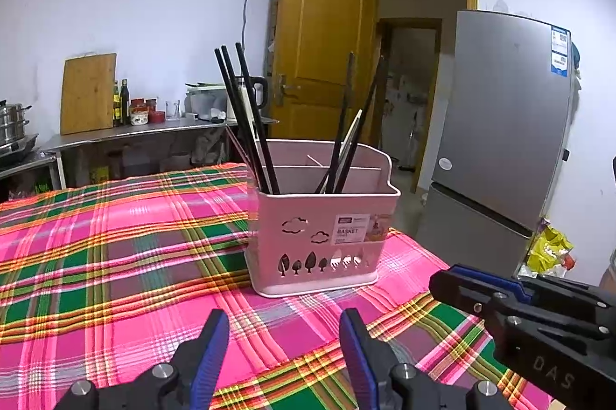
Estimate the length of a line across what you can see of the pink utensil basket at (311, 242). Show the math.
Actual size ≈ 17.2 cm
Edges: (319, 291), (326, 141)
Size in the image = √((326 - 319)² + (291 - 141)²) = 150 px
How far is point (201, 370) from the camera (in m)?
0.08
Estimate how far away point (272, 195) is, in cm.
23.9
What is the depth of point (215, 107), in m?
1.43
